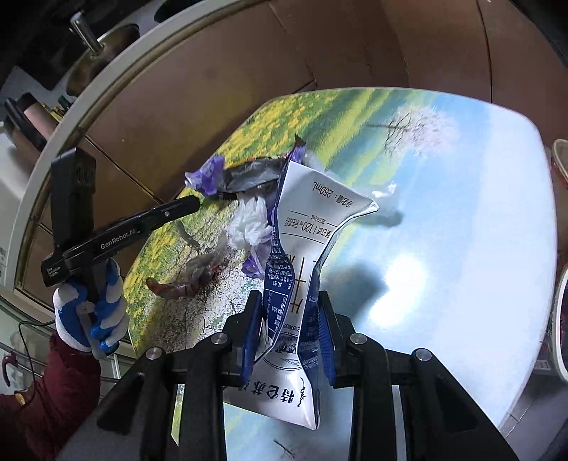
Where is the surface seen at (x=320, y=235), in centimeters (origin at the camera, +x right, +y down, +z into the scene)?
(1.6, -0.3, 11.1)

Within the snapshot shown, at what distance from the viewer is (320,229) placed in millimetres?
111

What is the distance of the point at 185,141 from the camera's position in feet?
1.462

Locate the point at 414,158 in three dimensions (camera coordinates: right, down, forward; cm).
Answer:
(13.2, -8.8, 19.2)

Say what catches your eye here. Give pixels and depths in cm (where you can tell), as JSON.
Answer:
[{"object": "maroon sleeve", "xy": [53, 383]}, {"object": "navy-and-white milk carton", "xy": [305, 262], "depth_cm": 11.0}]

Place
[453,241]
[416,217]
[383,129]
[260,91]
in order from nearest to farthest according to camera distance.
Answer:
[453,241] → [416,217] → [383,129] → [260,91]

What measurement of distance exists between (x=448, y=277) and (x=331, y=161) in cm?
18.4

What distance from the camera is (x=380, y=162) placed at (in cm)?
21.2

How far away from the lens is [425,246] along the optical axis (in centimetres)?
14.9

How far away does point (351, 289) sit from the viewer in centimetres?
16.3

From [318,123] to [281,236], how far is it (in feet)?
0.910

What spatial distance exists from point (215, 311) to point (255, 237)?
0.097 m

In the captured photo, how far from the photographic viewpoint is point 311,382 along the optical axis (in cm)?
9.5

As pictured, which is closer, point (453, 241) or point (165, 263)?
point (453, 241)

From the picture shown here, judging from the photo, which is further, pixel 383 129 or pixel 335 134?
pixel 335 134

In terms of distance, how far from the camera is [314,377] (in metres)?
0.101

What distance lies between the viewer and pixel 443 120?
7.66 inches

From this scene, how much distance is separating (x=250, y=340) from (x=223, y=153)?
42.5cm
